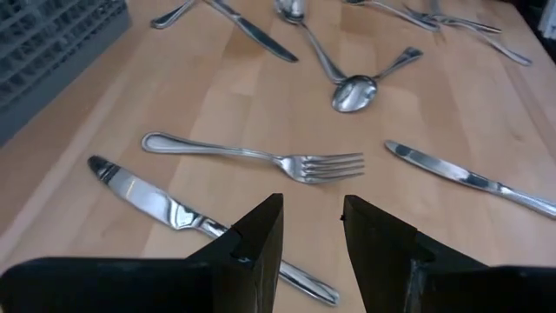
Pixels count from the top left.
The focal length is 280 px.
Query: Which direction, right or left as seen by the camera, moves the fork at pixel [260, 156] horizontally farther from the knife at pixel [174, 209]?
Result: right
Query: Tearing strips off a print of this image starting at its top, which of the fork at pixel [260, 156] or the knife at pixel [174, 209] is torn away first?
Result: the fork
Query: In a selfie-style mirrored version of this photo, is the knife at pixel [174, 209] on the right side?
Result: yes
